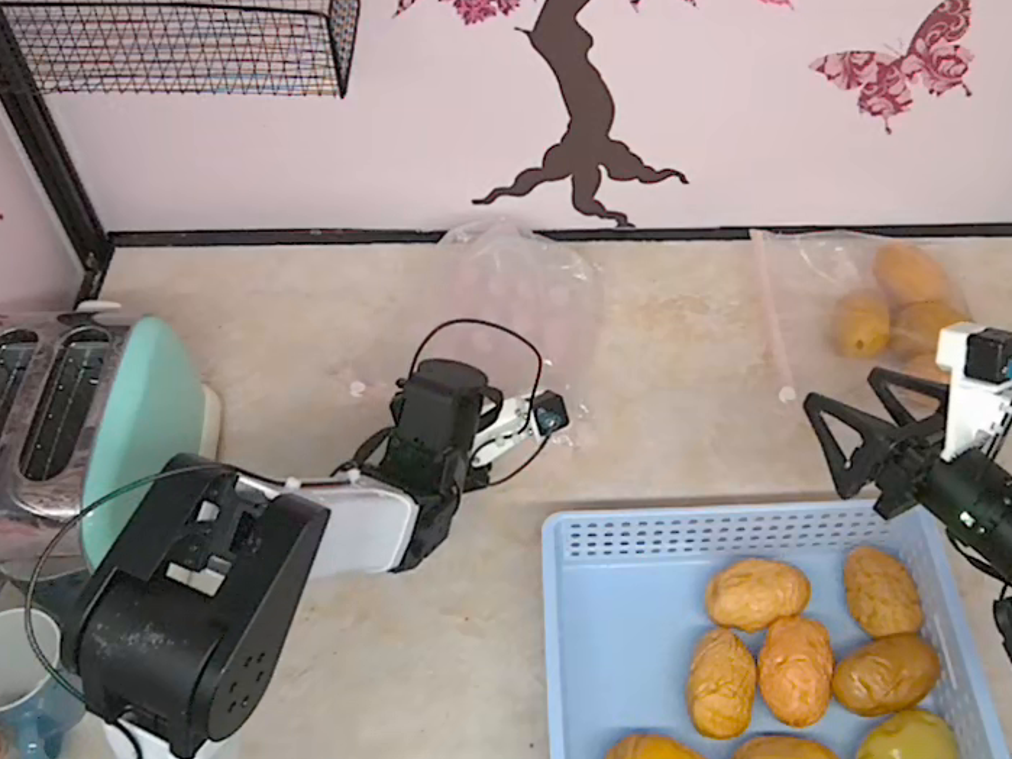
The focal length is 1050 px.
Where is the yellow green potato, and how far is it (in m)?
(911, 748), 0.822 m
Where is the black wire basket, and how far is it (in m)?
(238, 6), 0.803 m
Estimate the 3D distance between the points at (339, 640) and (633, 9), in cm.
67.5
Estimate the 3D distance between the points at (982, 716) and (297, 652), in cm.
56.5
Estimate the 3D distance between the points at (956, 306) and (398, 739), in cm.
70.7
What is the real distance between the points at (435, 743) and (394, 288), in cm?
51.1
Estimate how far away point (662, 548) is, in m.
0.945
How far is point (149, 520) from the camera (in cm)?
55.0
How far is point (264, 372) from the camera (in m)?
1.107
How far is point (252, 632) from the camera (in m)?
0.523
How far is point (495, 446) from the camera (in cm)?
91.3
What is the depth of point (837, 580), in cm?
94.9
